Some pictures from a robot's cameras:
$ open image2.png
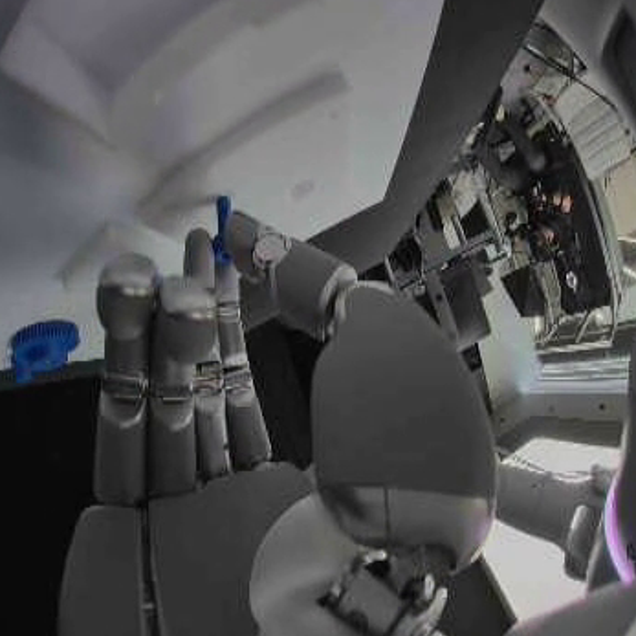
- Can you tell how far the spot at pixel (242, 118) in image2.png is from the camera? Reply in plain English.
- Depth: 9.0 centimetres.
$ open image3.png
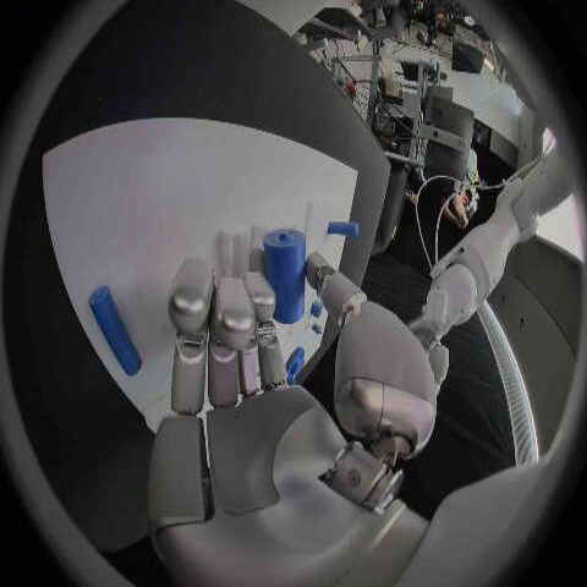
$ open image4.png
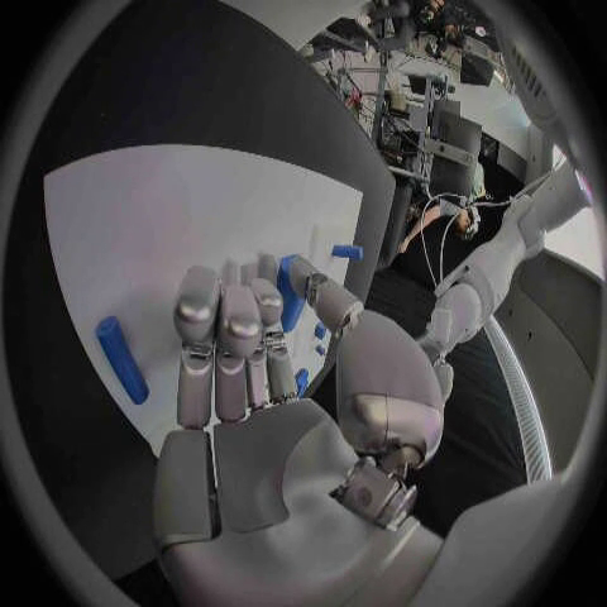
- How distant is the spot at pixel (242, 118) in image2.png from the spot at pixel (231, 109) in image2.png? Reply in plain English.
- I'd say 0.7 centimetres.
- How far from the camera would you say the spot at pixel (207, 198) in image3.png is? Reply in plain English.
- 10.6 centimetres or so.
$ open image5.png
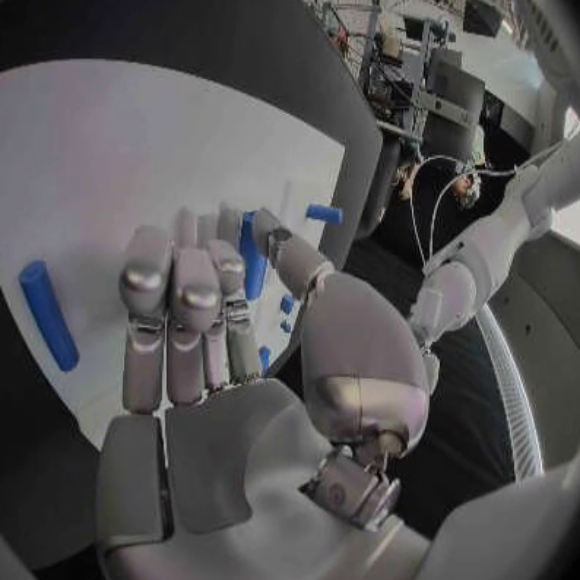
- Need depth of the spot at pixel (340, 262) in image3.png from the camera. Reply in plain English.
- I'd estimate 37.2 centimetres.
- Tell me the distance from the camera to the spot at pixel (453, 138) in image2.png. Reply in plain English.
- Estimated at 19.4 centimetres.
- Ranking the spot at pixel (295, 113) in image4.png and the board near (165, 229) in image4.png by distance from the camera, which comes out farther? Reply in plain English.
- It would be the spot at pixel (295, 113) in image4.png.
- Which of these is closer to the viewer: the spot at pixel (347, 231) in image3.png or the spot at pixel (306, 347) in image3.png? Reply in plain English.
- The spot at pixel (347, 231) in image3.png is nearer.
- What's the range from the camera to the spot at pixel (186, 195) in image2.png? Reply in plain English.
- Looks like 10.8 centimetres.
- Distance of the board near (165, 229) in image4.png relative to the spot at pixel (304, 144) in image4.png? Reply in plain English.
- My estimate is 14.6 centimetres.
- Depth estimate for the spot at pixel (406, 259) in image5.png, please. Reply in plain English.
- Depth: 276.1 centimetres.
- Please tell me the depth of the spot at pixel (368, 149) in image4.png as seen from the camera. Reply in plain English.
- Roughly 26.7 centimetres.
